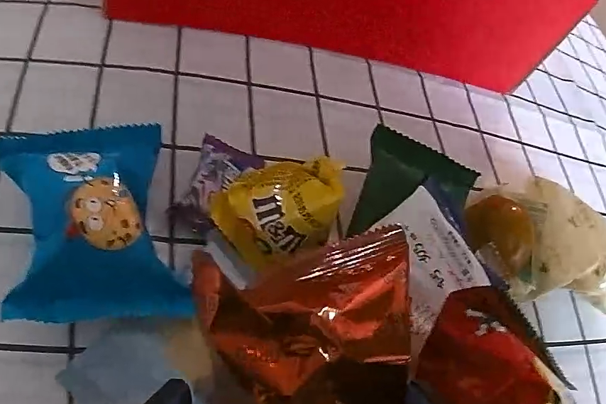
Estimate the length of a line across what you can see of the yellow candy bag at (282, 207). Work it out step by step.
Real span ≈ 5.1 cm
Edge pixels: (222, 232), (341, 184)
Span in the image = sqrt((341 - 222)^2 + (232 - 184)^2) = 128 px
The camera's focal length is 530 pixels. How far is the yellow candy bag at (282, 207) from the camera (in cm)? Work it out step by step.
Distance from the camera = focal length * real span / span in the image = 530 * 5.1 / 128 = 21.1 cm
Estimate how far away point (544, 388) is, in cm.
15.2
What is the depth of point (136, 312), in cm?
16.9
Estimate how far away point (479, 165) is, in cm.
30.5
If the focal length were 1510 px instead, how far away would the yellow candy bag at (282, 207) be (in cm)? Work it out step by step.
Distance from the camera = focal length * real span / span in the image = 1510 * 5.1 / 128 = 60.2 cm
